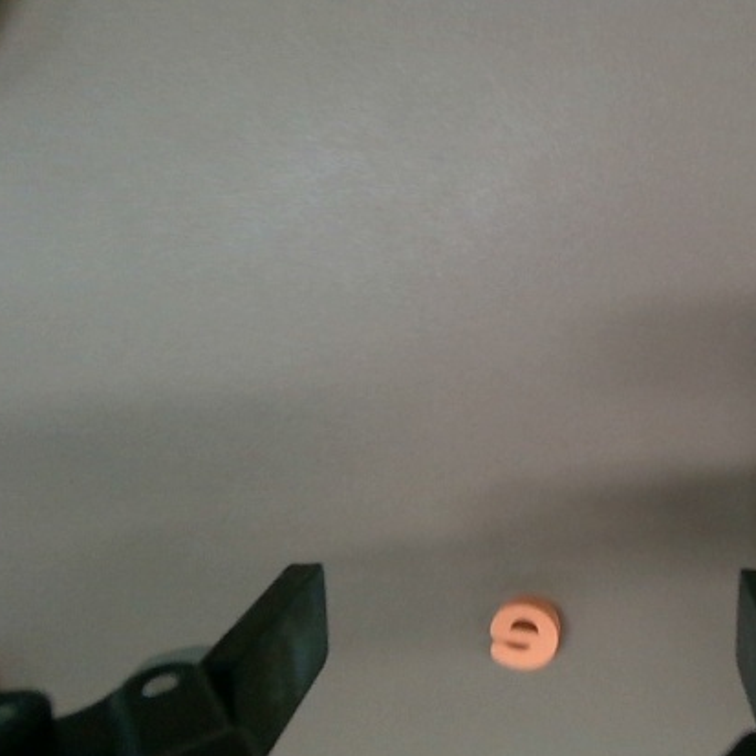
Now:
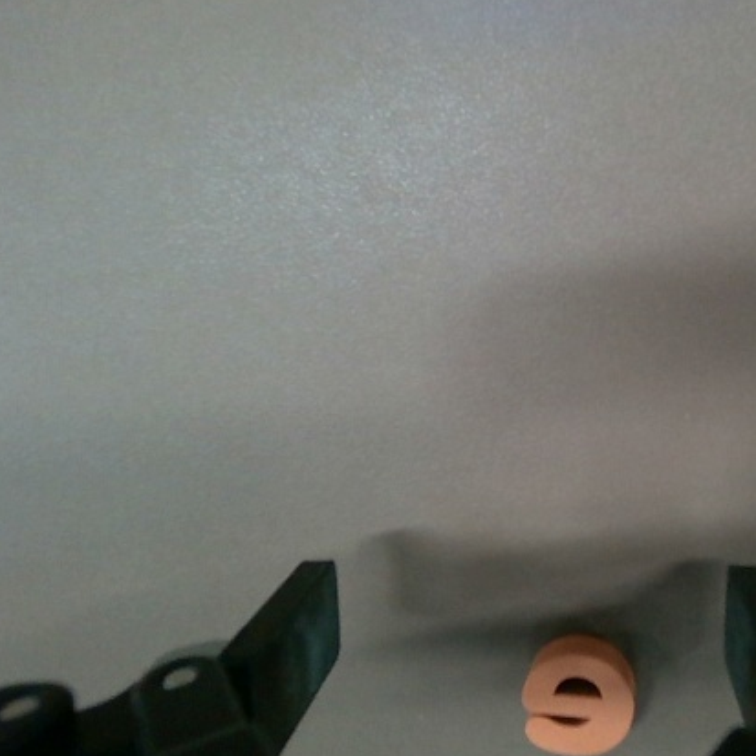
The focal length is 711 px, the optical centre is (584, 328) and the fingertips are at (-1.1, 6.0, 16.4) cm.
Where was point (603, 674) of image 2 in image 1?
[540, 618]
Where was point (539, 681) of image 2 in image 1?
[501, 621]
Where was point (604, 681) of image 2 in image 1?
[540, 622]
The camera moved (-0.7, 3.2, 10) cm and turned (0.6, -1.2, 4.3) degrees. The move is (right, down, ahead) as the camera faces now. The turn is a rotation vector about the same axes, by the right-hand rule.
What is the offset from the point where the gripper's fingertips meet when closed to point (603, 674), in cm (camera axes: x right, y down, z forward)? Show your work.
Same point in image 1: (540, 618)
Lens distortion: small
With the camera's turn undone = (540, 618) rotated by (-0.6, 1.2, -4.3) degrees = (577, 628)
Parallax in y = 628 - 674 = -46 px
Pixels from centre = 628 - 328 = 300 px
Depth = (focal length * move down - pixels from centre * move ahead) / parallax = (711 * 3.2 - 300 * 10) / (-46) = (2275.2 - 3000) / (-46) = -724.8 / (-46) = 15.8 cm
Right of the camera = (x - centre x) * depth / focal length = (603 - 584) * 15.8 / 711 = 0.4 cm
Down from the camera = (y - centre y) * depth / focal length = (674 - 328) * 15.8 / 711 = 7.7 cm
Offset = (right, down, depth) - fingertips = (0.4, 7.7, 15.8) - (-1.1, 6.0, 16.4) = (1.5, 1.7, -0.6) cm
Would the fingertips close on that exact spot? maybe
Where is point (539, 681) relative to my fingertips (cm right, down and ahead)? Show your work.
Same point in image 1: (501, 621)
Lens distortion: small
With the camera's turn undone = (501, 621) rotated by (-0.6, 1.2, -4.3) degrees = (538, 634)
Parallax in y = 634 - 681 = -47 px
Pixels from centre = 634 - 328 = 306 px
Depth = (focal length * move down - pixels from centre * move ahead) / parallax = (711 * 3.2 - 306 * 10) / (-47) = (2275.2 - 3060) / (-47) = -784.8 / (-47) = 16.7 cm
Right of the camera = (x - centre x) * depth / focal length = (539 - 584) * 16.7 / 711 = -1.1 cm
Down from the camera = (y - centre y) * depth / focal length = (681 - 328) * 16.7 / 711 = 8.3 cm
Offset = (right, down, depth) - fingertips = (-1.1, 8.3, 16.7) - (-1.1, 6.0, 16.4) = (0.0, 2.3, 0.3) cm
Would the fingertips close on that exact spot? no
